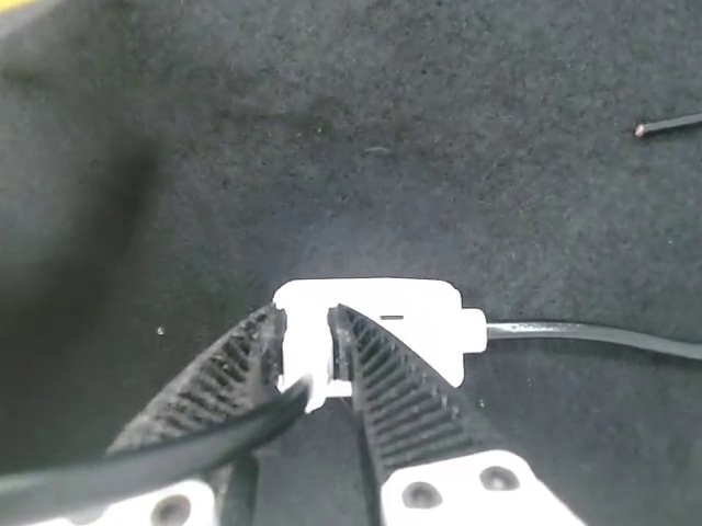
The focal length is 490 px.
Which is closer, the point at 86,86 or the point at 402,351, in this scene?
the point at 402,351

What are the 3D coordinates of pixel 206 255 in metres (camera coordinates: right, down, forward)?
(-0.045, -0.002, 0.140)

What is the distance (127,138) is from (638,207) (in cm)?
14.4

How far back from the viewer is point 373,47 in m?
0.136

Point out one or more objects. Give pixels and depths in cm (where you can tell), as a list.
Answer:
- glossy black cord (592,332)
- matte black fabric table cover (461,132): 13.8 cm

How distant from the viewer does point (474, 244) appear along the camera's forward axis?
0.461 ft

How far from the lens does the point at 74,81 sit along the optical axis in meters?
0.137

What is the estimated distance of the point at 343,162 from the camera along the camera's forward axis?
0.139 meters

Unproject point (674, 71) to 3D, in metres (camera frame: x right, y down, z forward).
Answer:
(0.086, -0.053, 0.137)

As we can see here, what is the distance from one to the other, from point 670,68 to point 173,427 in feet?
0.502

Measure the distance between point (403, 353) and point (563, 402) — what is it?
0.198ft

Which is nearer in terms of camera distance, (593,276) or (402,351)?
(402,351)

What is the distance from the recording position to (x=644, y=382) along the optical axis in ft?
0.466

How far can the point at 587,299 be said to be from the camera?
0.141 m

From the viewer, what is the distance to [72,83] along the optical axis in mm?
137

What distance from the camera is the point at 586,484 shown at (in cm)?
14.4

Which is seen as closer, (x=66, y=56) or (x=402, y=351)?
(x=402, y=351)

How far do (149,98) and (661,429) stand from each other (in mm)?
173
